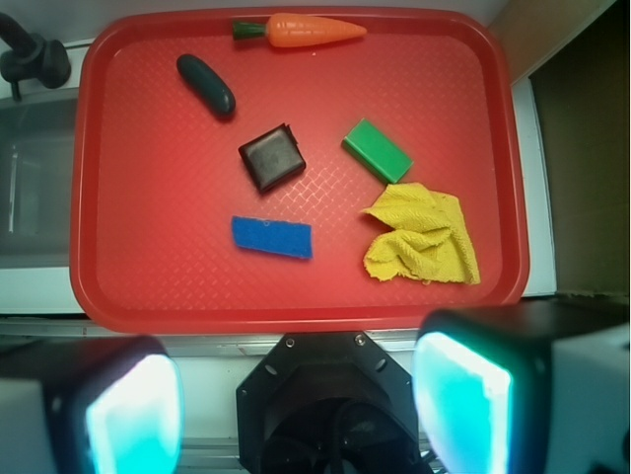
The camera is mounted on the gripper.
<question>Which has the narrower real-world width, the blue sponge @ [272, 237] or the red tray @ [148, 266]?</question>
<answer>the blue sponge</answer>
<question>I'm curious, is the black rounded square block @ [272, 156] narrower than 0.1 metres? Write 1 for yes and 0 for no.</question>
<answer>1</answer>
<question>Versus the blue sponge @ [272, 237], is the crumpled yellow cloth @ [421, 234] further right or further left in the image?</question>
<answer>right</answer>
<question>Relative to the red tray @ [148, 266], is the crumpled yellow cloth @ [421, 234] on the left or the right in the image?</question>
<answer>right</answer>
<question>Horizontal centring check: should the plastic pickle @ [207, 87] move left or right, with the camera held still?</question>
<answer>right</answer>
